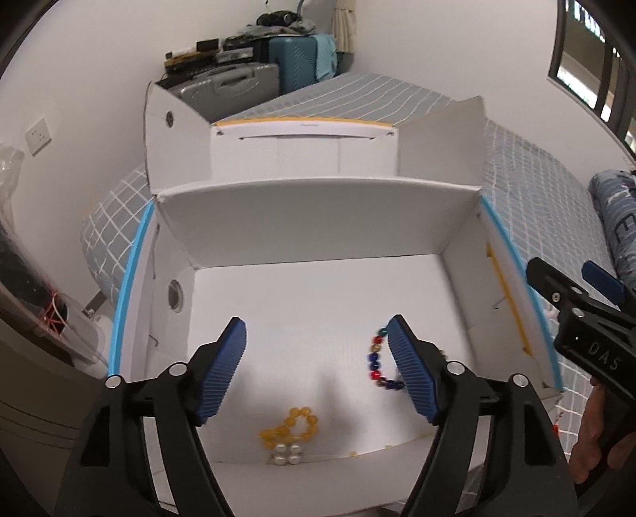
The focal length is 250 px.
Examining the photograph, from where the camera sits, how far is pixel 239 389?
0.668 feet

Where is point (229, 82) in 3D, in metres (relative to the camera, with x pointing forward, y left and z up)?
(0.596, 0.280, 0.575)

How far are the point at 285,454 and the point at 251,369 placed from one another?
91 millimetres

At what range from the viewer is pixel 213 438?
173 mm

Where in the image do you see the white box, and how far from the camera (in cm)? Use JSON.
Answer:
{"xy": [318, 222], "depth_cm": 23.5}

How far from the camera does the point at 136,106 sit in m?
0.543

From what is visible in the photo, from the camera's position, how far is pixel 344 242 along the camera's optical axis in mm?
267

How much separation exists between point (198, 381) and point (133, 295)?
114 millimetres

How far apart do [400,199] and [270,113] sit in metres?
0.564

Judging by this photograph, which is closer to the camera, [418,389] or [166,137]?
[418,389]

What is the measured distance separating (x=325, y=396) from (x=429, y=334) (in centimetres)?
13.3

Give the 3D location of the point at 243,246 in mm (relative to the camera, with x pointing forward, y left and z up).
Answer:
(250, 77, 15)

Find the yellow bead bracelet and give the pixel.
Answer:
(289, 428)

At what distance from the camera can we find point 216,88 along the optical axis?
0.565 m

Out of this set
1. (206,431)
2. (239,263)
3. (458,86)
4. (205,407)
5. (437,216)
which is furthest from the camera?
(458,86)

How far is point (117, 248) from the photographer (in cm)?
28.6

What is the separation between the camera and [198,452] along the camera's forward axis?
4.1cm

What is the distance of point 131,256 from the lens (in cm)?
14.2

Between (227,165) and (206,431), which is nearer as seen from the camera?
(206,431)
